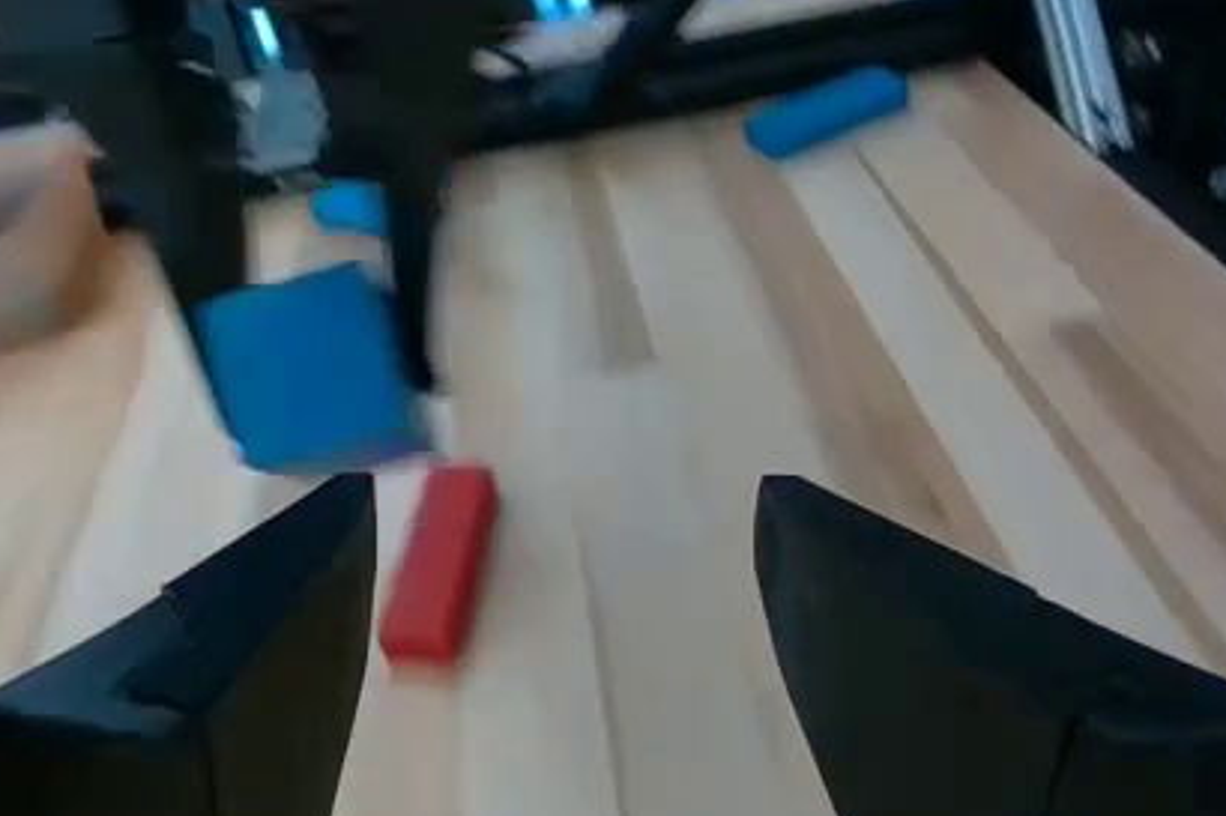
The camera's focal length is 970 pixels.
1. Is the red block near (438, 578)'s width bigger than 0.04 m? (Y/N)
N
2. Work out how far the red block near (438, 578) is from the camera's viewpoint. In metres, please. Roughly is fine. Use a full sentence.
The camera's distance to the red block near (438, 578) comes out to 0.32 m.
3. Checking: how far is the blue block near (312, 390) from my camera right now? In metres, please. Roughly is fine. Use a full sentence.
The blue block near (312, 390) has a depth from the camera of 0.16 m.
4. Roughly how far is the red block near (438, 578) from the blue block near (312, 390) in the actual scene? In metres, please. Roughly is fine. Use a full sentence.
Measured in 3D, the distance from the red block near (438, 578) to the blue block near (312, 390) is 0.18 m.
